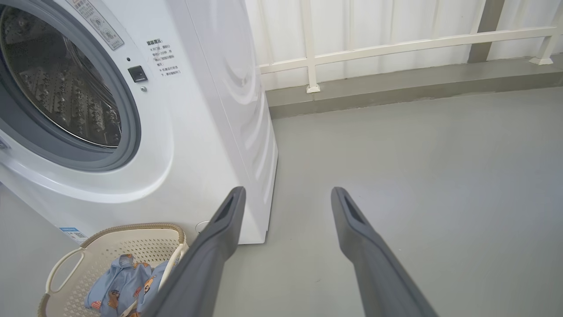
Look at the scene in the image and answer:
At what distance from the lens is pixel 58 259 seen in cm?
63.8

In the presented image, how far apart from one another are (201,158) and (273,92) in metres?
0.94

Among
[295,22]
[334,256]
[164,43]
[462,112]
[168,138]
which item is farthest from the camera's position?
[295,22]

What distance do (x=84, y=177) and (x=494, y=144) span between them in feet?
3.77

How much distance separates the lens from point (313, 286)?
1.524 ft

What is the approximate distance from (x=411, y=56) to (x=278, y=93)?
0.74 meters

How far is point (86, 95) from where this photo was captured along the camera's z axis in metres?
0.52

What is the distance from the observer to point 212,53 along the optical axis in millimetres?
345

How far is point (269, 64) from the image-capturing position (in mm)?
1073

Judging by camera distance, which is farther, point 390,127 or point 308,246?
point 390,127

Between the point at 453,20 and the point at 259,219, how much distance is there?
47.22 inches

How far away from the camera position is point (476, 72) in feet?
3.34

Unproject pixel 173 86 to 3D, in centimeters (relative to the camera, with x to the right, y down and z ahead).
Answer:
(-15.5, -9.9, 30.8)

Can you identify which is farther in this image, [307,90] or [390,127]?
[307,90]

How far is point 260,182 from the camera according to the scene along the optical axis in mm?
556

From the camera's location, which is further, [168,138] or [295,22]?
[295,22]

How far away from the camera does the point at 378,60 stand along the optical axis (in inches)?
47.44

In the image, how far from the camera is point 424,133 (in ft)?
2.72

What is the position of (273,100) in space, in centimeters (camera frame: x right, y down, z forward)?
(-4.7, -29.1, 114.5)

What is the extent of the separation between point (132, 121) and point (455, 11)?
4.266 ft

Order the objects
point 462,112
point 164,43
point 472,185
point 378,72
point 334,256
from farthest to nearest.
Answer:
1. point 378,72
2. point 462,112
3. point 472,185
4. point 334,256
5. point 164,43

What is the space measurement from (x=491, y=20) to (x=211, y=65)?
50.27 inches

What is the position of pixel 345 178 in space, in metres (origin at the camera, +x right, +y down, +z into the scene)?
(0.203, 0.072, 0.709)
